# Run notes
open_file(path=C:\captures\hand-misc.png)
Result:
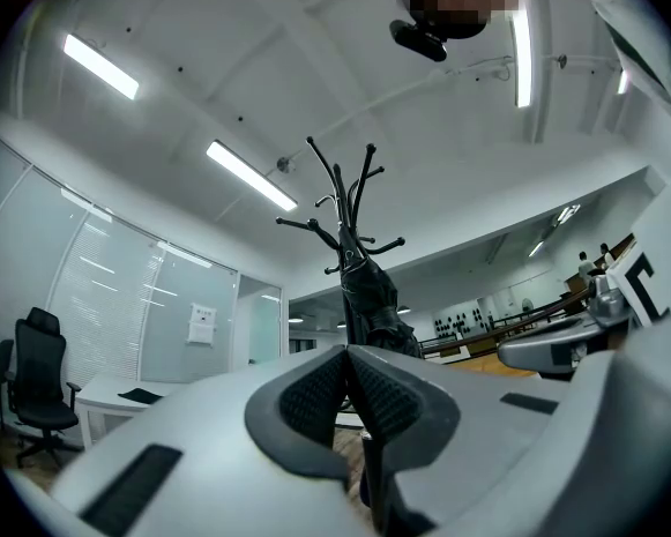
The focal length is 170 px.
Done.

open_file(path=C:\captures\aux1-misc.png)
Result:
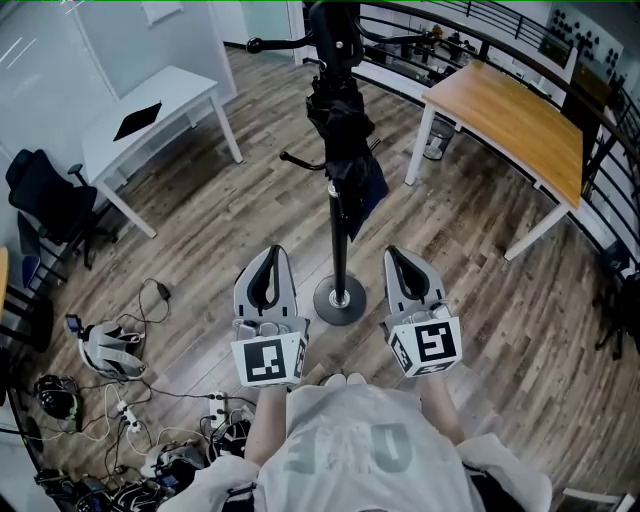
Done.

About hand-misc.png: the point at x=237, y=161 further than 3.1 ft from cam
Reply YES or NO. YES.
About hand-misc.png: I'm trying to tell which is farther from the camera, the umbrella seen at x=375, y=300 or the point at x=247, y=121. The point at x=247, y=121.
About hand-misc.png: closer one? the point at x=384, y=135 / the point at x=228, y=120 The point at x=228, y=120.
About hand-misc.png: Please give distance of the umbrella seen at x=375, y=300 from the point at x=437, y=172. ~11.8 ft.
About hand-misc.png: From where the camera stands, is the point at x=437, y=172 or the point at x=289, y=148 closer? The point at x=289, y=148.
